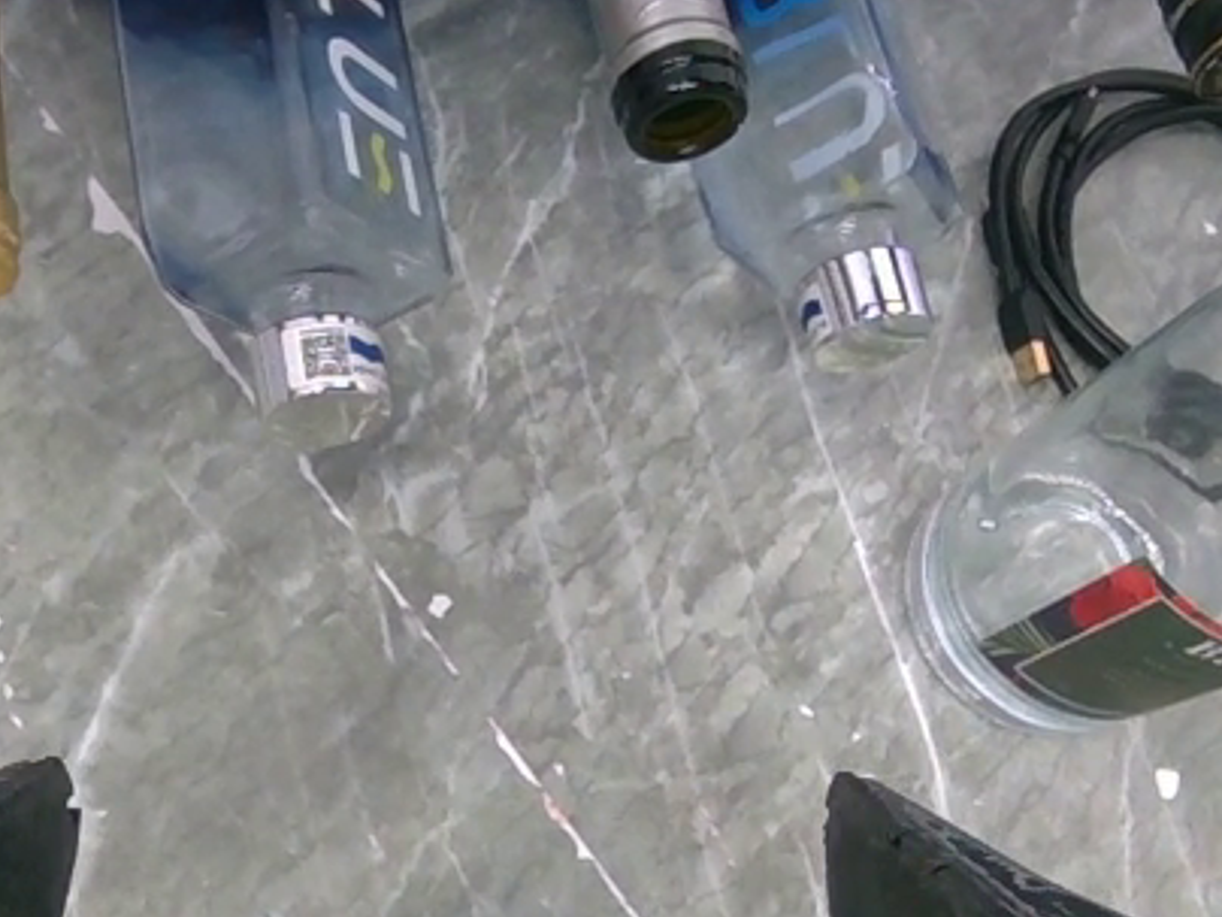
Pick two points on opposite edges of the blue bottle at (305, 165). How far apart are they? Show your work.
Actual span ≈ 7.5 cm
Endpoints: (140, 193), (423, 146)
Apparent span = √((423 − 140)² + (193 − 146)²) = 287 px
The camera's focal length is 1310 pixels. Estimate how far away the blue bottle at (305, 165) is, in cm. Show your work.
Distance from the camera = focal length × actual span / apparent span = 1310 × 7.5 / 287 = 34.2 cm
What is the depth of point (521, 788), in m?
0.385
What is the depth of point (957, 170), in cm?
47.4
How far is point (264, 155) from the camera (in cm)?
31.7
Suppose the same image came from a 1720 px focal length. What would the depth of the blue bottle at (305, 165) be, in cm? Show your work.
Distance from the camera = focal length × actual span / apparent span = 1720 × 7.5 / 287 = 44.9 cm
